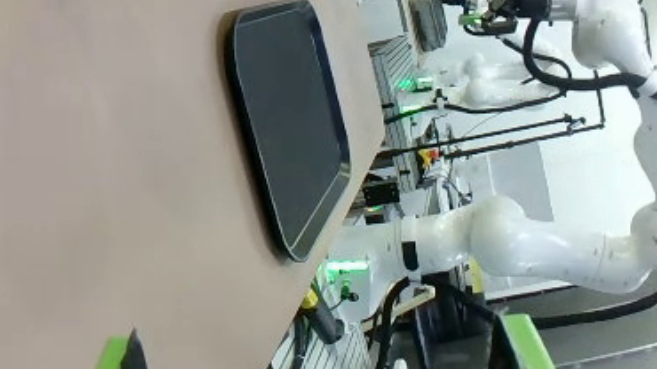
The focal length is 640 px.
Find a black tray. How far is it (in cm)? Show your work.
Pixel: (290, 116)
Edge pixels: (263, 7), (318, 234)
Size in the image = sqrt((318 - 263)^2 + (234 - 7)^2) = 234 px
True size ≈ 27.7 cm
Distance from the camera = focal length * true size / size in the image = 640 * 27.7 / 234 = 75.8 cm
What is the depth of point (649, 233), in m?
1.030
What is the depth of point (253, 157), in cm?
62.2
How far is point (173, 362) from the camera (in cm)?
39.8
